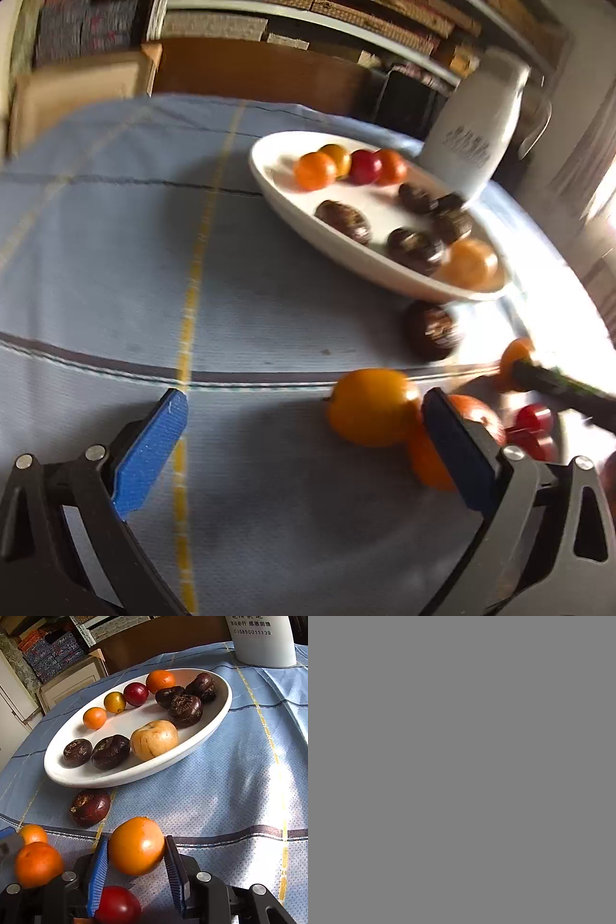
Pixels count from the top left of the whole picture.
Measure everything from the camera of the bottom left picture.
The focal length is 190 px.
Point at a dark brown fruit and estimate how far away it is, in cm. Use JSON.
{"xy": [91, 807], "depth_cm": 16.3}
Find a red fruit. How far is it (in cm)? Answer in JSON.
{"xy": [117, 906], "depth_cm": 9.5}
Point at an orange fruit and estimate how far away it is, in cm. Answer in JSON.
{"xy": [136, 845], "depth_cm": 10.3}
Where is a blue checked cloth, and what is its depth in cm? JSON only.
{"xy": [274, 774], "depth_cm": 12.2}
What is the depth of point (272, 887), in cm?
8.1
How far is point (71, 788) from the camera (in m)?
0.231
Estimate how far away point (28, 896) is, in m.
0.066
